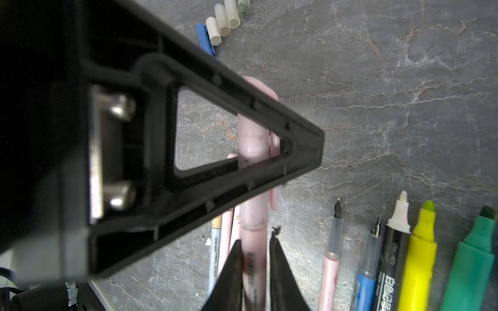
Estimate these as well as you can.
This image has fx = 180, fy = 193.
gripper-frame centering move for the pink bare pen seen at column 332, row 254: 2.6 inches right; 2.0 inches down
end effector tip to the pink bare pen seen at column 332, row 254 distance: 3.5 inches
